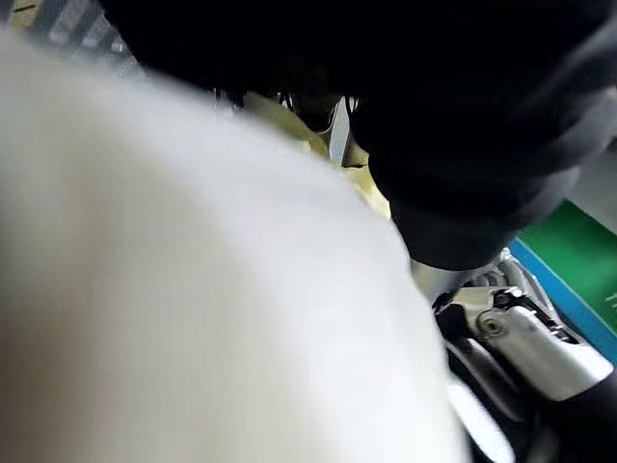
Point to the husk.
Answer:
[281,115]

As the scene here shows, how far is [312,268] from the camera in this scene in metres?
0.080

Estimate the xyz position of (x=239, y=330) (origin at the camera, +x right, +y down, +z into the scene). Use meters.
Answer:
(-0.018, 0.021, 0.069)

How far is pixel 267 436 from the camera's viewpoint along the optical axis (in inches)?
2.47

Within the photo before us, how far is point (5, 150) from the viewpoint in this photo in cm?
6.7

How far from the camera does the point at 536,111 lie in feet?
0.238

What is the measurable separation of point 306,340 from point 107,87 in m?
0.084

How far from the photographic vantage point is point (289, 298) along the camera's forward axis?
0.244 feet

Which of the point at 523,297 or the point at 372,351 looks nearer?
the point at 372,351

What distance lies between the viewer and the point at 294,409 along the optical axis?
0.216 ft

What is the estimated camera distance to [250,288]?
7.2cm

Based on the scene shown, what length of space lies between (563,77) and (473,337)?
85mm

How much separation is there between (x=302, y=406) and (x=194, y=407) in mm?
23

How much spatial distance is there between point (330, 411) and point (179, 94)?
9.9 cm

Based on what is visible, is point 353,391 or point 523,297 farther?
point 523,297

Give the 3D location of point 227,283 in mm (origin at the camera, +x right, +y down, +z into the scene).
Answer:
(-22, 10, 72)

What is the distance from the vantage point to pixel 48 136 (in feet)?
0.233
